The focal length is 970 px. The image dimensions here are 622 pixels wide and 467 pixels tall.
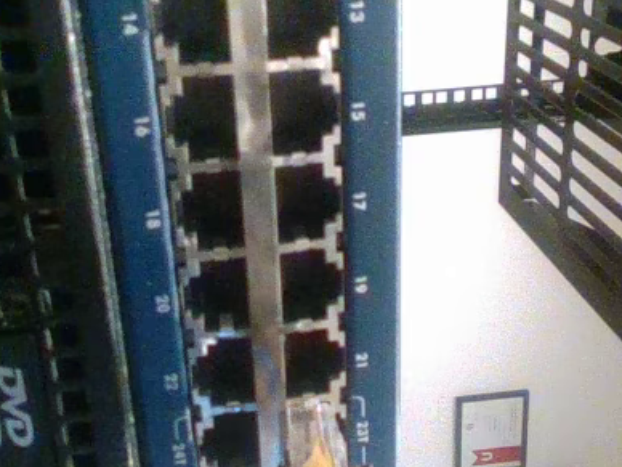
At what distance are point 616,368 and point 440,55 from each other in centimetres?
205.9

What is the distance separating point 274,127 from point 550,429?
14.417ft

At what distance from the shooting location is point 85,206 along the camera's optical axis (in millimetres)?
132

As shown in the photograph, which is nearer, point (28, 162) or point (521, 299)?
point (28, 162)

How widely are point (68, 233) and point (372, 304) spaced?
0.049 metres

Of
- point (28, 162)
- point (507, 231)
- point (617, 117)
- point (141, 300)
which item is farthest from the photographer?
point (507, 231)

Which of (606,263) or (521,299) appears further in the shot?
(521,299)

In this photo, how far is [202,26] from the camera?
13.6 centimetres

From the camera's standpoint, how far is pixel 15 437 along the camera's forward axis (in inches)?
5.61

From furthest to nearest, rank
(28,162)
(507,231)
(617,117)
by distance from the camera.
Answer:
(507,231) > (617,117) > (28,162)

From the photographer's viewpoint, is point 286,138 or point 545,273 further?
point 545,273

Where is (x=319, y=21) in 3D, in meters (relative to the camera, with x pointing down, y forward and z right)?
(-0.029, 0.138, 0.001)

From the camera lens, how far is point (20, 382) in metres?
0.139

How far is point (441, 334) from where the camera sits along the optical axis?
4004 millimetres

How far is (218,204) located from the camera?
0.148 m

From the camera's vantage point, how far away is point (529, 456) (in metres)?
4.368

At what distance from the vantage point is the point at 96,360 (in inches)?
5.53

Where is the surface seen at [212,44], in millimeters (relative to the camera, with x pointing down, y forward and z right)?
(-26, 137, -14)

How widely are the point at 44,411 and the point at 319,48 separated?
0.065 metres

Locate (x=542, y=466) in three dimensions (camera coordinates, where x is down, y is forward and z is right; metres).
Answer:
(1.062, 4.398, 1.058)

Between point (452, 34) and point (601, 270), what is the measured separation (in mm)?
2351

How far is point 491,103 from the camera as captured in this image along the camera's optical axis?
2.992ft
